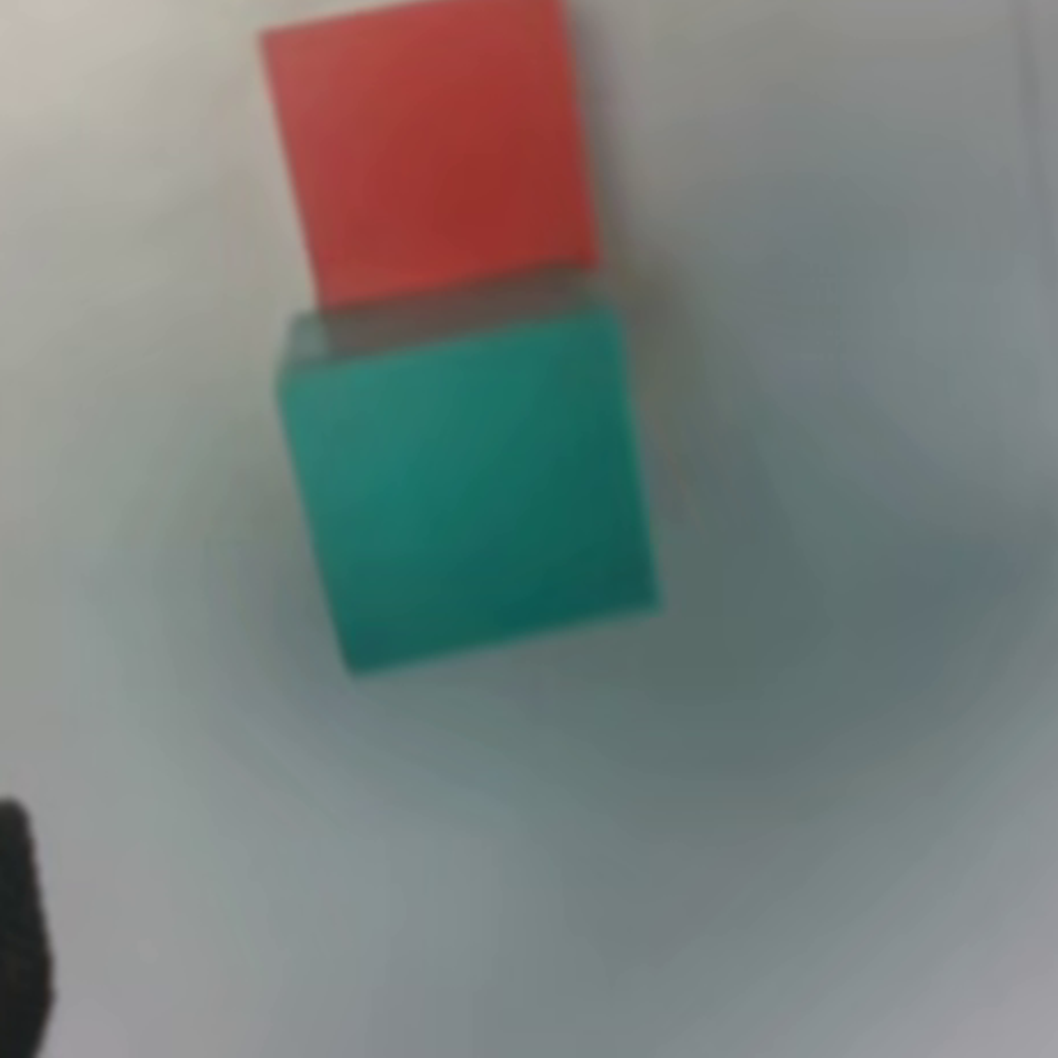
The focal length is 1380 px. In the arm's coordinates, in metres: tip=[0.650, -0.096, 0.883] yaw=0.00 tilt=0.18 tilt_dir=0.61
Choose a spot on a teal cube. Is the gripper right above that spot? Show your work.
Teal cube: pixel (460, 425)
Where the gripper would land: (468, 640)
Error right in the image ≈ -0.001 m
Error up in the image ≈ 0.028 m
Image right, in the arm's axes = (cos(yaw), sin(yaw)) = (cos(0.00), sin(0.00)) = (1.000, 0.000)
Image up, in the arm's axes = (-sin(yaw), cos(yaw)) = (0.000, 1.000)
Move = error right * image right + error up * image up = -0.001 * (1.000, 0.000) + 0.028 * (0.000, 1.000) = (-0.001, 0.028) m
Goal = tip + move = (0.650, -0.096) + (-0.001, 0.028) = (0.649, -0.068) m
Length of the move = sqrt((-0.001)^2 + 0.028^2) = 0.028 m
Lined up (within 0.02 m)? 0.028 >= 0.02, so no
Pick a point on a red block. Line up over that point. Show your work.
Red block: pixel (428, 115)
Where the gripper would land: (468, 640)
Error right in the image ≈ -0.001 m
Error up in the image ≈ 0.062 m
Image right, in the arm's axes = (cos(yaw), sin(yaw)) = (cos(0.00), sin(0.00)) = (1.000, 0.000)
Image up, in the arm's axes = (-sin(yaw), cos(yaw)) = (0.000, 1.000)
Move = error right * image right + error up * image up = -0.001 * (1.000, 0.000) + 0.062 * (0.000, 1.000) = (-0.001, 0.062) m
Goal = tip + move = (0.650, -0.096) + (-0.001, 0.062) = (0.649, -0.034) m
Length of the move = sqrt((-0.001)^2 + 0.062^2) = 0.062 m
Lined up to begin with (within 0.02 m)? 0.062 >= 0.02, so no
